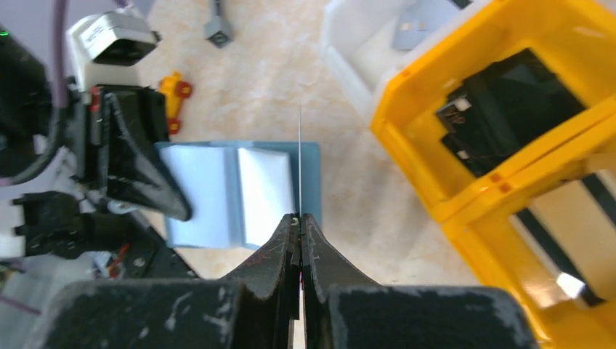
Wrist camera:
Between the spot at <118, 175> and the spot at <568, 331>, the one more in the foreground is the spot at <568, 331>.
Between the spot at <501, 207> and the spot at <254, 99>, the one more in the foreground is the spot at <501, 207>.
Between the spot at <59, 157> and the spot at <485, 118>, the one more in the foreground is the spot at <485, 118>.
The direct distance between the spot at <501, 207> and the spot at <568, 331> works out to 10.1 cm.
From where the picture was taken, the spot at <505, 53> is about 30.3 cm away.
